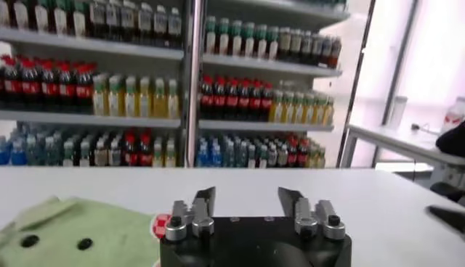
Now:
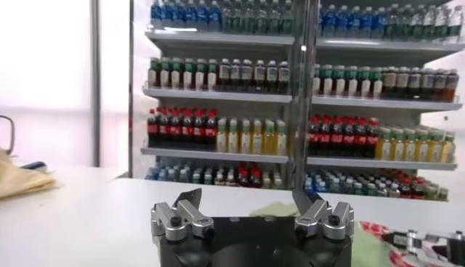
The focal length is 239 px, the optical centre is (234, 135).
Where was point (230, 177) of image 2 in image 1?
[114, 144]
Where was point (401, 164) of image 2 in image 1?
[291, 126]
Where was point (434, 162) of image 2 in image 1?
[317, 125]
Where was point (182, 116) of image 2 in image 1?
[43, 69]
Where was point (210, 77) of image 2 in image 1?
[77, 18]
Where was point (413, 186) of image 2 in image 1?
[300, 146]
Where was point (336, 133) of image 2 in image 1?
[231, 95]
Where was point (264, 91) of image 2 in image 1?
[150, 43]
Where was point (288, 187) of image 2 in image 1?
[180, 153]
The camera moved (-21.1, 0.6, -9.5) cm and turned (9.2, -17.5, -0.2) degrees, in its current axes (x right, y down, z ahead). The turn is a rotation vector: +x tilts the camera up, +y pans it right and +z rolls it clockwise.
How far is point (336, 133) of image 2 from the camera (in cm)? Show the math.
In image 1: (231, 95)
Lens distortion: small
Without the rotation = (231, 95) rotated by (-9.2, 17.5, 0.2) degrees = (306, 133)
Disparity in x = 306 - 336 = -30 px
Pixels from centre = 306 - 234 = 72 px
Depth = (focal length * move right - pixels from centre * move ahead) / disparity = (239 * (-21.1) - 72 * (-9.5)) / (-30) = (-5042.9 - (-684)) / (-30) = -4358.9 / (-30) = 145.3 cm
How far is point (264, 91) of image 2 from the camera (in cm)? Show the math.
In image 1: (150, 43)
Lens distortion: small
Without the rotation = (150, 43) rotated by (-9.2, 17.5, 0.2) degrees = (229, 89)
Disparity in x = 229 - 264 = -35 px
Pixels from centre = 229 - 234 = -5 px
Depth = (focal length * move right - pixels from centre * move ahead) / disparity = (239 * (-21.1) - (-5) * (-9.5)) / (-35) = (-5042.9 - 47.5) / (-35) = -5090.4 / (-35) = 145.4 cm
